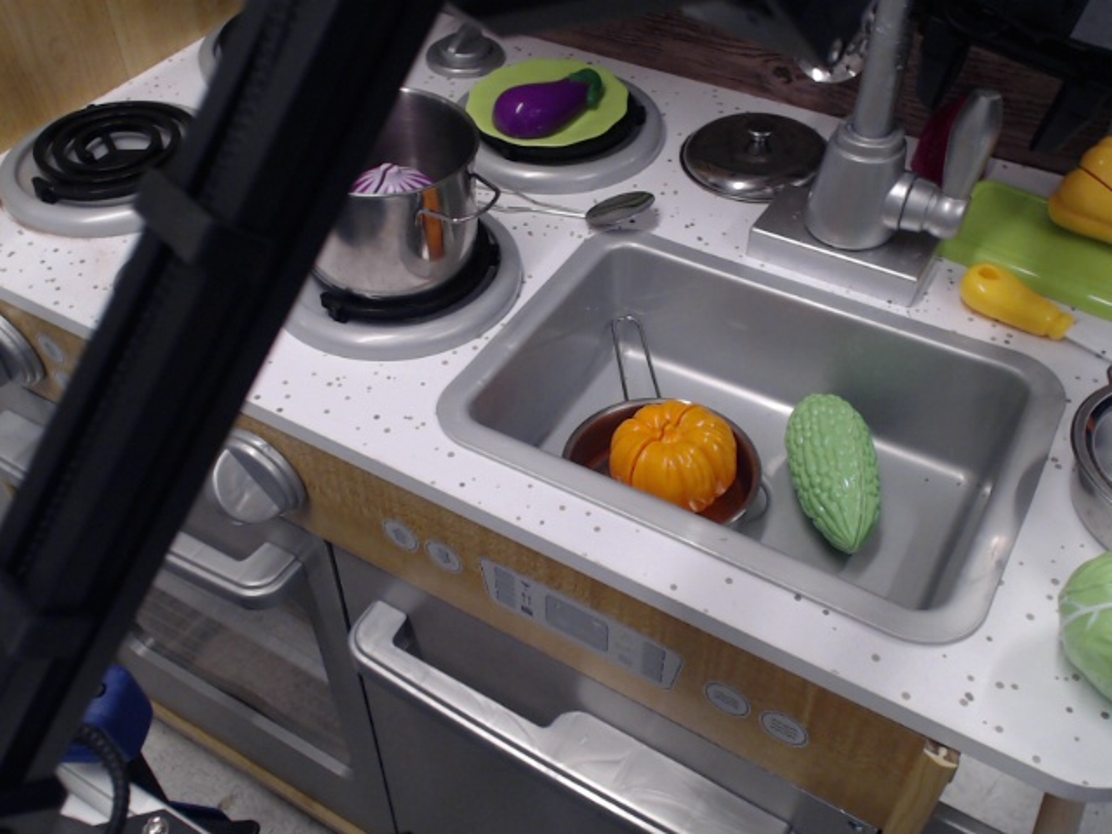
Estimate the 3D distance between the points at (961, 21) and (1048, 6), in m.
0.042
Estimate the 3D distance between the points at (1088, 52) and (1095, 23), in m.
0.019
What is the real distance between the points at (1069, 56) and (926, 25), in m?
0.060
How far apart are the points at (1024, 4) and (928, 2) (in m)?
0.046
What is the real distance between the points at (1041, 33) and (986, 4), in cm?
2.6
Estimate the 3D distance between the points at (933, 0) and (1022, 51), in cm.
4.4
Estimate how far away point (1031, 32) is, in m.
0.435
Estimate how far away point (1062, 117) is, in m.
0.461
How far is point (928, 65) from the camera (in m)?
0.477
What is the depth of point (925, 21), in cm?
47.0
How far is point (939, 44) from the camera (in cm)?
46.4
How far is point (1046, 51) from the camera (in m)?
0.451
